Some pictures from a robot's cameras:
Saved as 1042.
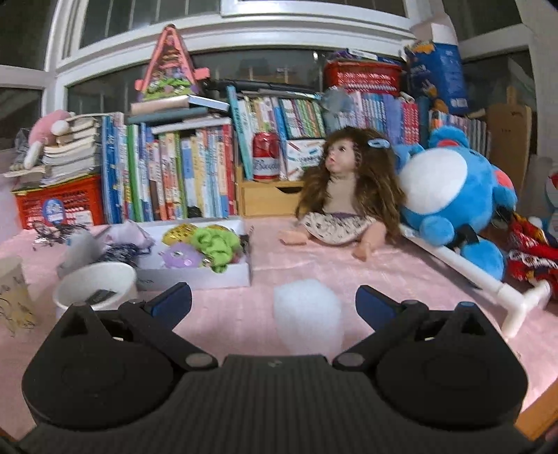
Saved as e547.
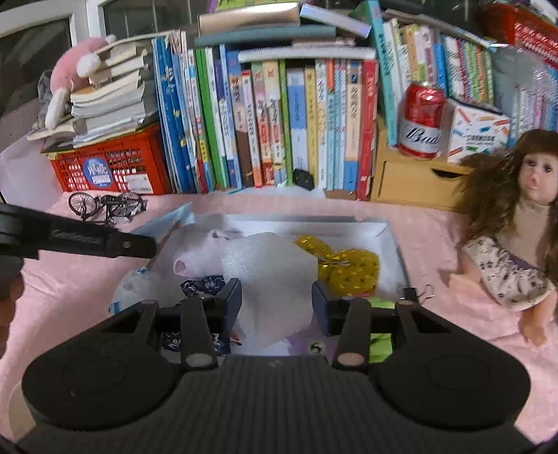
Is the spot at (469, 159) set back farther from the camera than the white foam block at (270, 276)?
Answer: yep
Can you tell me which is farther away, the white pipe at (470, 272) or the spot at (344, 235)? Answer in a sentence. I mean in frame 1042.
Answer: The spot at (344, 235) lies farther out.
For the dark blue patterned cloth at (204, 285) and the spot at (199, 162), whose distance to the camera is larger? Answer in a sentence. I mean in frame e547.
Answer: The spot at (199, 162) sits farther back.
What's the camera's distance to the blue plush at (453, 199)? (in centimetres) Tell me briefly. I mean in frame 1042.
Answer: About 31.1 cm from the camera.
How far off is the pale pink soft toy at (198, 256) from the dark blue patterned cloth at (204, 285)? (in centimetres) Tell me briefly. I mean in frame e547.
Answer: Roughly 3.3 cm.
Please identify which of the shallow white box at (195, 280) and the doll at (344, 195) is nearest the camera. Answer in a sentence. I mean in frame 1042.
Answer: The shallow white box is closer to the camera.
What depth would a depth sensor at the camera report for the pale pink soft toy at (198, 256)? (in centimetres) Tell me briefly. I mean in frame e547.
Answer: 27.7 cm, roughly.
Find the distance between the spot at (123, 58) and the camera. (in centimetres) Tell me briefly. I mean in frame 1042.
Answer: Around 64.3 cm.
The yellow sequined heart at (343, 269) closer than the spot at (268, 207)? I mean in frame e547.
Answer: yep
